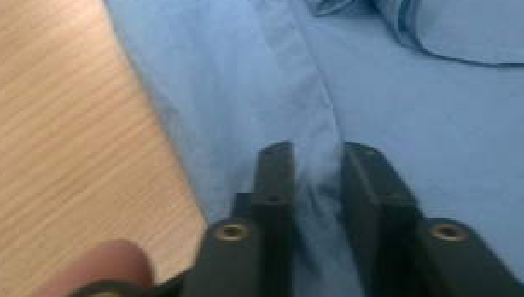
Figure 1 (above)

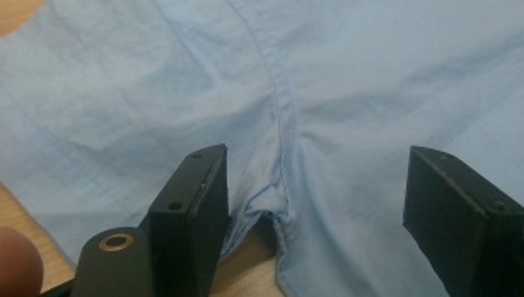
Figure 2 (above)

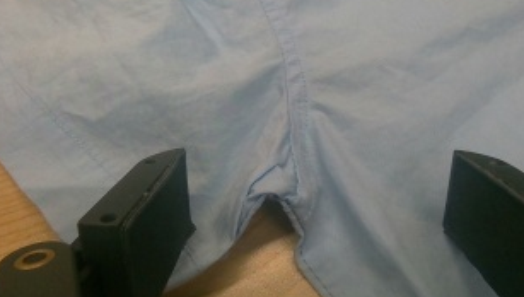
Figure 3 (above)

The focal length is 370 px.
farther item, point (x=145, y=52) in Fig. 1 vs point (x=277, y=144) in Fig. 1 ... point (x=145, y=52) in Fig. 1
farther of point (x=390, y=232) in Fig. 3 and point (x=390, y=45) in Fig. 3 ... point (x=390, y=45) in Fig. 3
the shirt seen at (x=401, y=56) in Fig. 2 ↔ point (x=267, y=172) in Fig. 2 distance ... 88 millimetres
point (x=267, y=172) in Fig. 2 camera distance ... 100 millimetres
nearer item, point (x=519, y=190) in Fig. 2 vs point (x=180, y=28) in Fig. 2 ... point (x=519, y=190) in Fig. 2
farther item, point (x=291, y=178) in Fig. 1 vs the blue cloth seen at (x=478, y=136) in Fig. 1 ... the blue cloth seen at (x=478, y=136) in Fig. 1
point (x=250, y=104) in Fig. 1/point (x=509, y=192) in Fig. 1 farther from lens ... point (x=250, y=104) in Fig. 1
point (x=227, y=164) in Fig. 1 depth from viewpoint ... 104 millimetres
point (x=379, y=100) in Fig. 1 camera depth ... 118 millimetres
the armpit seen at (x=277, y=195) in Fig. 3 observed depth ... 87 millimetres
